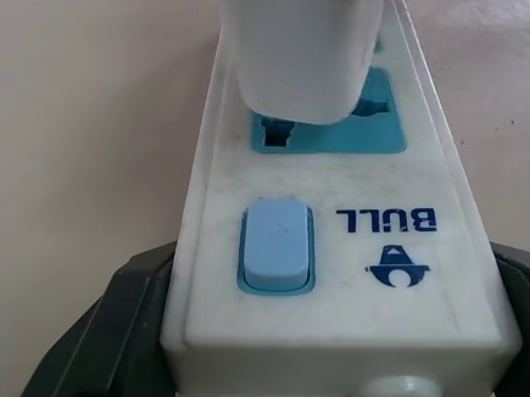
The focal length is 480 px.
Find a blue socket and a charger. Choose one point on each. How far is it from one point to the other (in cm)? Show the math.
Blue socket: pixel (375, 126), depth ≈ 11.1 cm
Charger: pixel (296, 23), depth ≈ 7.4 cm
Gap across the image ≈ 2.2 cm
Depth gap = 11.1 - 7.4 = 3.7 cm
Total distance = √(gap across the image² + depth gap²) = √(2.2² + 3.7²) = 4.3 cm
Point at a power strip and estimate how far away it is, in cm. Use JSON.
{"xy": [339, 278], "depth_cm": 8.3}
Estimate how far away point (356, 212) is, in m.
0.09
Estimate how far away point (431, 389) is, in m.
0.08
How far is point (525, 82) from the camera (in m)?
0.19
